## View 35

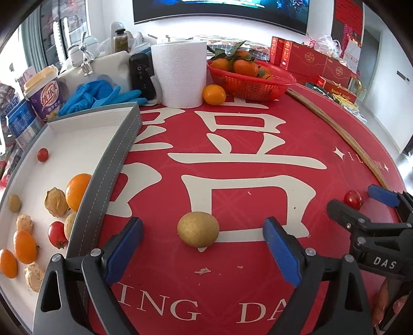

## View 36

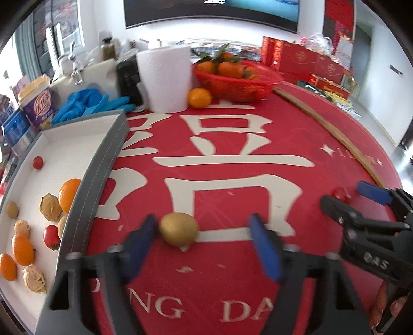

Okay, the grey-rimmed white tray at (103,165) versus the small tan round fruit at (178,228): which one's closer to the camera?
the small tan round fruit

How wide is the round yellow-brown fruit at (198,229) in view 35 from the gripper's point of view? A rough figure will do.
approx. 0.03 metres

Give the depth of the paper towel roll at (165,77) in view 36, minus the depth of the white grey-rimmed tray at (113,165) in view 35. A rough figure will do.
0.05 metres

